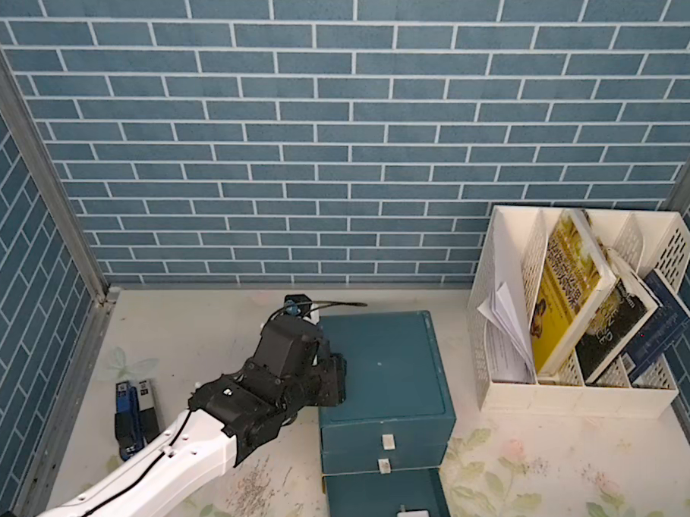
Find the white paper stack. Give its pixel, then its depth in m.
(497, 305), 0.854 m
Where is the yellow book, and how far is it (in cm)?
(579, 274), 93.4 cm
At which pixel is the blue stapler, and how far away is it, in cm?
(127, 399), 102.0 cm
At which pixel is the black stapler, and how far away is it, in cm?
(145, 386), 102.7 cm
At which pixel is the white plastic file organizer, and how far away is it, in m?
(574, 311), 0.945 m
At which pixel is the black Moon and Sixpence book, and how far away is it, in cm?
(618, 320), 97.5 cm
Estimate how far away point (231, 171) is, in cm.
105.3
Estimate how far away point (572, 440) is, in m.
1.004
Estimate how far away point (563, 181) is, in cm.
107.0
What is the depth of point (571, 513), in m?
0.911
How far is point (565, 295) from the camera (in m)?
0.976
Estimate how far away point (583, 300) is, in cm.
92.0
